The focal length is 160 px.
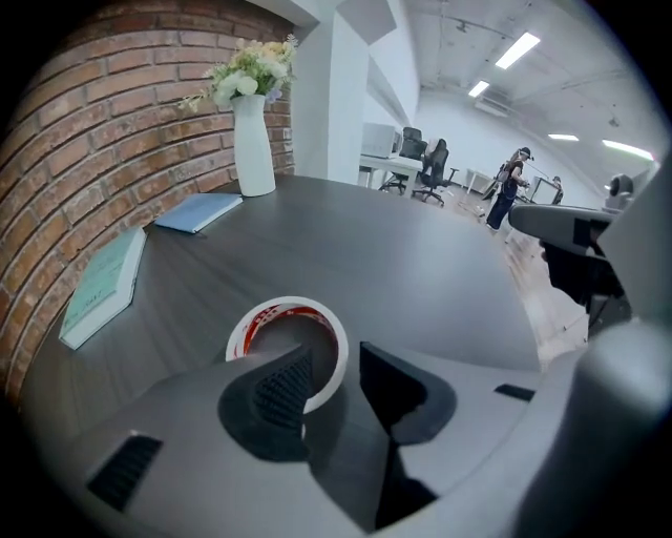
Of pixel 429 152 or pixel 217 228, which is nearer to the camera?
pixel 217 228

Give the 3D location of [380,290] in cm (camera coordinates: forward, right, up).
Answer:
(16.7, 5.0, -2.2)

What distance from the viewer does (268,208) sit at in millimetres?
297

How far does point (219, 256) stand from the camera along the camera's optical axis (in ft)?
0.637

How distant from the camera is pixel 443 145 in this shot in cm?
166.8

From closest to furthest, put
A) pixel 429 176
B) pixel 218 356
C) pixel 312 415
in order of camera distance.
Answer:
pixel 312 415, pixel 218 356, pixel 429 176

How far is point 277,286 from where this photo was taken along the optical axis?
0.545 ft

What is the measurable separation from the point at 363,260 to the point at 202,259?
229mm

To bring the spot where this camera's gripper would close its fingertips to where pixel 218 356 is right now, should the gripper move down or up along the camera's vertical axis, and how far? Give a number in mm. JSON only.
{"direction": "down", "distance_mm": 22}

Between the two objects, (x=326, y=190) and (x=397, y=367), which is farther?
(x=326, y=190)

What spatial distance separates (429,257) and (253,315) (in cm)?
22.9

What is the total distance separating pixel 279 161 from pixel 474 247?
28.79 inches

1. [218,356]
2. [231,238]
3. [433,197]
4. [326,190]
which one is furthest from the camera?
[433,197]

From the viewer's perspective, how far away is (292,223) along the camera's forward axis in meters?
0.257

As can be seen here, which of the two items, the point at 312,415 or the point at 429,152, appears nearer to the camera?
the point at 312,415

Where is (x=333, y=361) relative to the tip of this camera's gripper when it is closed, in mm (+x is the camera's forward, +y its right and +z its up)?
(6, -9, -20)

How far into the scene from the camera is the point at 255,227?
0.246 meters

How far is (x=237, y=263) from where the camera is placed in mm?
188

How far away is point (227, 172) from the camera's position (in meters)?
0.402

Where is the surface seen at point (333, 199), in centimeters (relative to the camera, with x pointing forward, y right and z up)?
(33.4, -0.3, 15.8)

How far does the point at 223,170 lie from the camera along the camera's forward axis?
1.270 feet

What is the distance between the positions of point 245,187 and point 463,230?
1.671 feet

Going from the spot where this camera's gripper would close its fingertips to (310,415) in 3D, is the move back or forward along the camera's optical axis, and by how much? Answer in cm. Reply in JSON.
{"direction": "back", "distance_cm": 2.2}

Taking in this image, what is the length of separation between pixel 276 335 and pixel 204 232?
0.247m

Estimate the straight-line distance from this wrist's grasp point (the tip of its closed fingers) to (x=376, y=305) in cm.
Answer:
5.9

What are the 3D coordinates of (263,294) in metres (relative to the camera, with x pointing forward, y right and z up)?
(0.157, -0.075, -0.026)

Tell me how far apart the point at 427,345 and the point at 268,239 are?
0.238 metres
